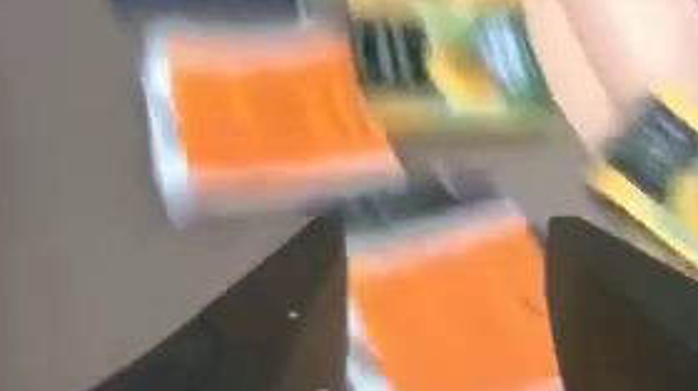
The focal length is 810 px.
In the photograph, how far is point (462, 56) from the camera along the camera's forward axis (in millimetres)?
305

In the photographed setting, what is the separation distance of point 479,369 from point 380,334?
0.031m

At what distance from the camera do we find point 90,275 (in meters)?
0.252

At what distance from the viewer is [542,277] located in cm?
25.9

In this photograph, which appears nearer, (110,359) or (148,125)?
(110,359)

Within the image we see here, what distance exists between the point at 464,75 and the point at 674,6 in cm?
12.0

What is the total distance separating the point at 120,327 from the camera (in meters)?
0.246

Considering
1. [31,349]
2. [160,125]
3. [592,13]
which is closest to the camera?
[31,349]

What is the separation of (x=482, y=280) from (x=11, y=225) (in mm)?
147

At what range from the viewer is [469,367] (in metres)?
0.237

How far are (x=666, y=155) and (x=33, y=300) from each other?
22.7 cm

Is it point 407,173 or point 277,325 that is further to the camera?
point 407,173

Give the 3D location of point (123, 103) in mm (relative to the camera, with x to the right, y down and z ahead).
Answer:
(-78, -32, 280)

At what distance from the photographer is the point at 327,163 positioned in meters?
0.278

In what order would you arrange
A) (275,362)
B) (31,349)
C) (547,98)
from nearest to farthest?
(275,362) < (31,349) < (547,98)

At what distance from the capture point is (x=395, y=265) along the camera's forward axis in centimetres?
24.9

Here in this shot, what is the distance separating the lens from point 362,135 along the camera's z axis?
284mm

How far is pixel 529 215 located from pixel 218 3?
0.463 feet

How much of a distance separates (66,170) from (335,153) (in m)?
0.088

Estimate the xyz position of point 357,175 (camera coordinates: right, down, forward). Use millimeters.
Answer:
(3, -7, 278)

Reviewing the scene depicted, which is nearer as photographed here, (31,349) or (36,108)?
(31,349)

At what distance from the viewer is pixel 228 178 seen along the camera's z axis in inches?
10.49

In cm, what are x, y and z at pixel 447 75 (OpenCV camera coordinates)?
(3.7, -4.5, 30.0)
